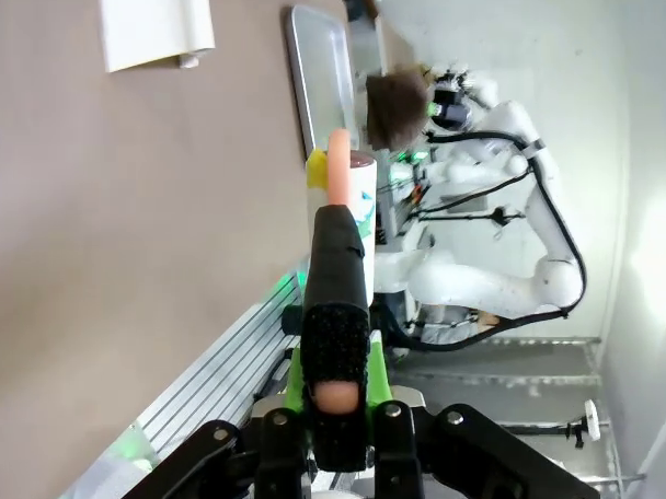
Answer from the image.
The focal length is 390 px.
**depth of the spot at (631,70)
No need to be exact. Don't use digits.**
Two hundred seventy-two centimetres

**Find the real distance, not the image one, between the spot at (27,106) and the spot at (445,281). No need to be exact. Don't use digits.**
Eighty-six centimetres

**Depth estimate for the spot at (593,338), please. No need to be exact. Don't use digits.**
Three hundred eighty-four centimetres

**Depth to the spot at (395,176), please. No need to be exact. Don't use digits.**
Two hundred twenty-five centimetres

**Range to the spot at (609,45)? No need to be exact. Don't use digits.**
Two hundred ninety-two centimetres

